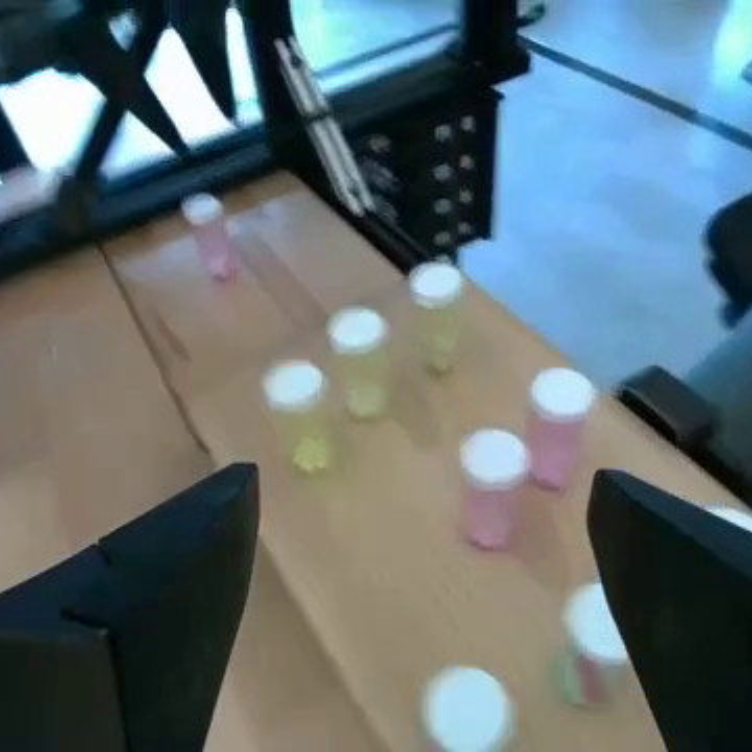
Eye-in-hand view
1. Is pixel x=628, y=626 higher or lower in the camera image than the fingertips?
Lower.
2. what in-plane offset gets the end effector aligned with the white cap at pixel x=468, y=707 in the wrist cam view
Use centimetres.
Right by 2.2 cm / down by 11.3 cm.
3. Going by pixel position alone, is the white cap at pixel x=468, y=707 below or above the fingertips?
Below.
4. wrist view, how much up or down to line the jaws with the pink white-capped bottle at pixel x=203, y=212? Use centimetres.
Up by 0.4 cm.
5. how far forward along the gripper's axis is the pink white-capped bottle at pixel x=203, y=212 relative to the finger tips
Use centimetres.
41.7 cm.
